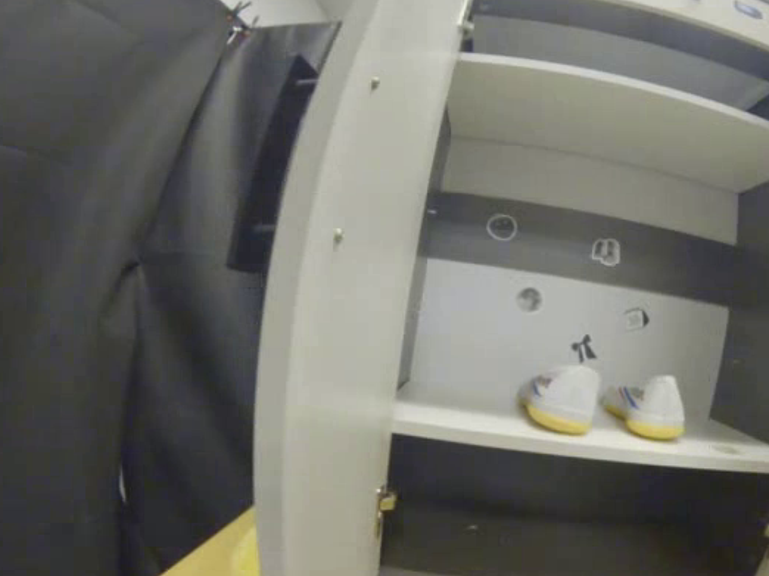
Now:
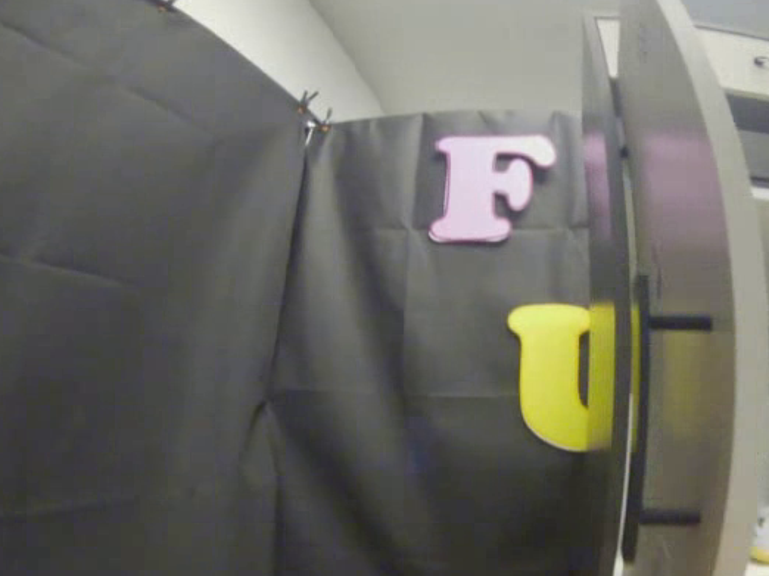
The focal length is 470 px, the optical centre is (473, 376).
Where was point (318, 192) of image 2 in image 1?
[224, 85]
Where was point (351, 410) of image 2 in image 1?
[212, 278]
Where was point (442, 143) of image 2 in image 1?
hidden
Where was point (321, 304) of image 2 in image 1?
[204, 179]
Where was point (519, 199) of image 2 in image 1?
hidden
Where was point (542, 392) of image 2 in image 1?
hidden
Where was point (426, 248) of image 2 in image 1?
hidden
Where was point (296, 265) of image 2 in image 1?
[190, 144]
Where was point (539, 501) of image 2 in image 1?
hidden
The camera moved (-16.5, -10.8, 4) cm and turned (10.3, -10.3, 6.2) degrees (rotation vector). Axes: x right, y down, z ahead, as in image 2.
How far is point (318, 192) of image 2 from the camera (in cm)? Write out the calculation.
In image 1: (224, 85)
Lens distortion: too large to triangulate
Depth by eye ≈ 115.1 cm
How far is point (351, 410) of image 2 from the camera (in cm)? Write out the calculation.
In image 1: (212, 278)
Lens distortion: too large to triangulate
Depth by eye ≈ 106.0 cm
